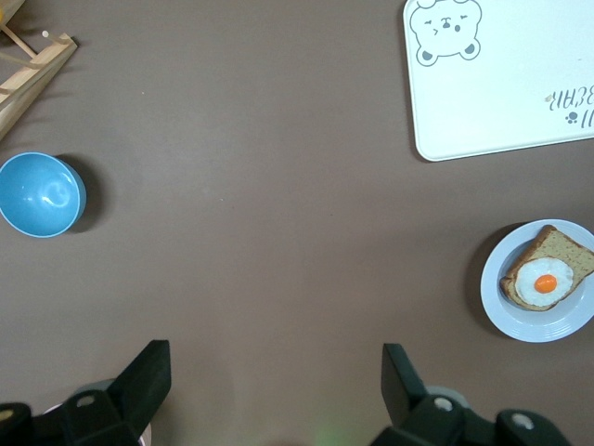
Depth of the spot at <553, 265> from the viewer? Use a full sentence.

The spot at <553, 265> is at a depth of 597 mm.

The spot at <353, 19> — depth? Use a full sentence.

Looking through the camera, the spot at <353, 19> is about 574 mm away.

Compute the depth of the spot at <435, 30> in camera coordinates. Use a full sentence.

The camera is separated from the spot at <435, 30> by 575 mm.

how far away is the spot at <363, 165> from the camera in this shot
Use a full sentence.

The distance from the camera to the spot at <363, 165> is 611 mm.

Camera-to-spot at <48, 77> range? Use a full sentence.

The camera is separated from the spot at <48, 77> by 579 mm.

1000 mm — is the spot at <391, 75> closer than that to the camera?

Yep

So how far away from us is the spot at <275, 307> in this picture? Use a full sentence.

The depth of the spot at <275, 307> is 649 mm.

